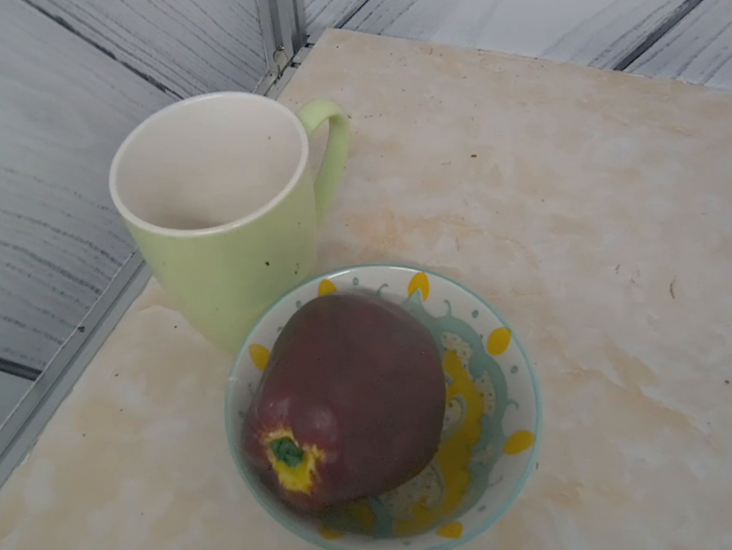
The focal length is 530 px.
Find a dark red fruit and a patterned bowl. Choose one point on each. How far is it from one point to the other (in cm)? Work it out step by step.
Dark red fruit: pixel (346, 396), depth ≈ 17.3 cm
Patterned bowl: pixel (518, 390), depth ≈ 19.8 cm
Offset across the image ≈ 6.6 cm
Depth offset = 19.8 - 17.3 = 2.5 cm
Total distance = sqrt(offset across the image^2 + depth offset^2) = sqrt(6.6^2 + 2.5^2) = 7.1 cm
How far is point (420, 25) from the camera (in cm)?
44.2
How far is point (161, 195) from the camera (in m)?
0.24
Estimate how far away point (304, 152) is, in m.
0.21
